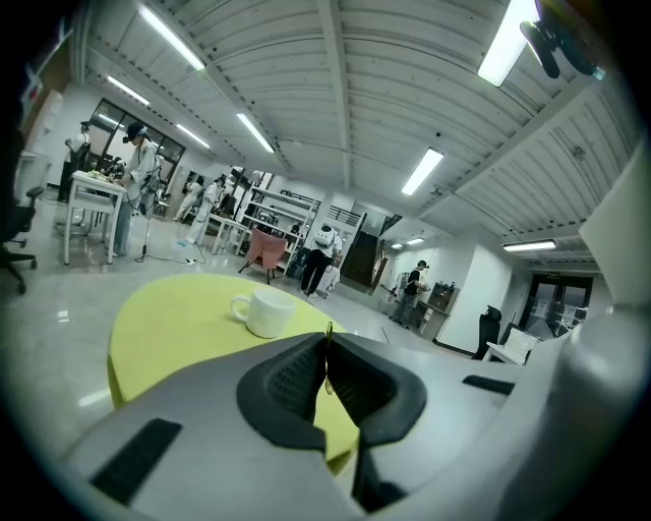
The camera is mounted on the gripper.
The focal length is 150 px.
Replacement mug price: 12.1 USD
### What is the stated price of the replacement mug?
The stated price of the replacement mug is 12.1 USD.

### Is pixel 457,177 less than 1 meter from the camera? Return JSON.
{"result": false}

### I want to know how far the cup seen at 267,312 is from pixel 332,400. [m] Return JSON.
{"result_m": 0.22}

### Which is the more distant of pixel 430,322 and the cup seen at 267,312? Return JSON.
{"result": "pixel 430,322"}

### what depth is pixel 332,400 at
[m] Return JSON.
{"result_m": 0.22}

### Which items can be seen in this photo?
Mug, yellow table, gripper, chairs, shelves, people, desks, ceiling lights

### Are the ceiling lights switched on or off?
The ceiling lights are switched on.

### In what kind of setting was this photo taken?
A large indoor workspace or laboratory

